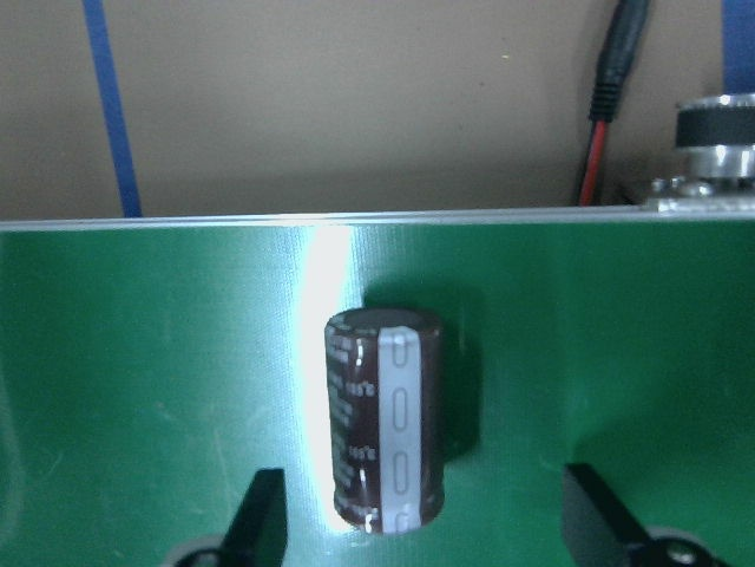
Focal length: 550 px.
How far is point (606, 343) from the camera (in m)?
0.139
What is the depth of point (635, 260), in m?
0.133
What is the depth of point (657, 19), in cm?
18.0
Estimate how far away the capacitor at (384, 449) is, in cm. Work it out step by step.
Physical size ≈ 5.7 cm
Endpoints: (382, 308), (386, 532)
Size in the image = sqrt((386 - 382)^2 + (532 - 308)^2) = 224 px
Distance from the camera = focal length * physical size / size in the image = 550 * 5.7 / 224 = 14.0 cm
